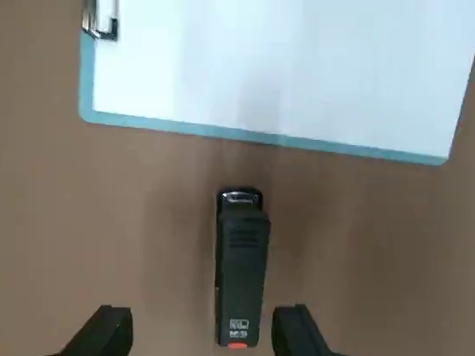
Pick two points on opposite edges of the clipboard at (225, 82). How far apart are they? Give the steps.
Actual size: about 31.2 cm
Opposite edges: (79, 82), (467, 82)
Apparent size = 467 - 79 = 388 px
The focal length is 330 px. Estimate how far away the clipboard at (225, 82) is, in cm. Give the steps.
Distance = focal length * actual size / apparent size = 330 * 31.2 / 388 = 26.5 cm
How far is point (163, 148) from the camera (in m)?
0.28
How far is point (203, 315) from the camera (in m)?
0.30
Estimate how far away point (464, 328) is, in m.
0.31
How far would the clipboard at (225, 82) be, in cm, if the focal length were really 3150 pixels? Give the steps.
Distance = focal length * actual size / apparent size = 3150 * 31.2 / 388 = 253.3 cm
